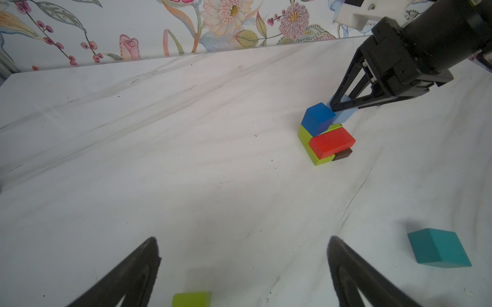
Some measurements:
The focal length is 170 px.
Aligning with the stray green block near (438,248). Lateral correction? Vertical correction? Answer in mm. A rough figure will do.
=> right by 205; down by 81
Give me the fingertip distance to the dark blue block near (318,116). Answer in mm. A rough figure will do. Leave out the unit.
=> 204
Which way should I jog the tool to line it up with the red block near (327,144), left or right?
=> right
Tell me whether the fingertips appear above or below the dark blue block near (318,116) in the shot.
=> below
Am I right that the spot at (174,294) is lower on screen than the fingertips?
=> yes
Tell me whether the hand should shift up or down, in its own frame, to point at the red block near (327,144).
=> down
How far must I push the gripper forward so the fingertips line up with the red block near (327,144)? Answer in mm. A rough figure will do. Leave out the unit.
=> 167
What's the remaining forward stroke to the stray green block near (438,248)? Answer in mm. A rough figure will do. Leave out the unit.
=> 54
